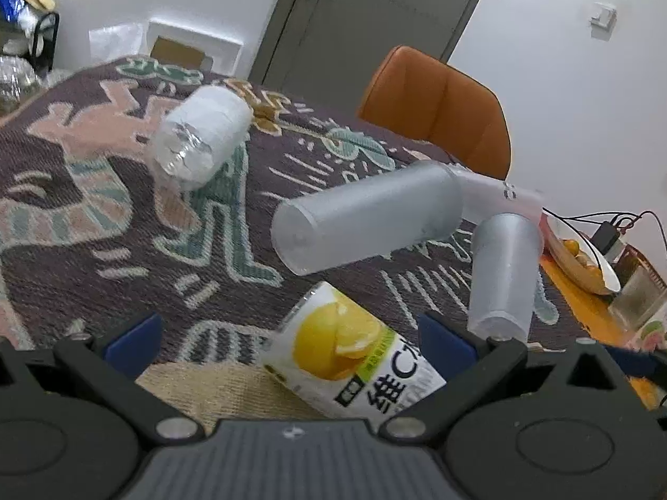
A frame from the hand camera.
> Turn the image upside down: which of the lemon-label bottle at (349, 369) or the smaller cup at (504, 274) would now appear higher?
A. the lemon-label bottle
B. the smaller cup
A. the lemon-label bottle
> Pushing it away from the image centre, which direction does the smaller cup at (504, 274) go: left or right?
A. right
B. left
A. right
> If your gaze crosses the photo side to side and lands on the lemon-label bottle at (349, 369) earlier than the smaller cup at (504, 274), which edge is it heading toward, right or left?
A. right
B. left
A. right
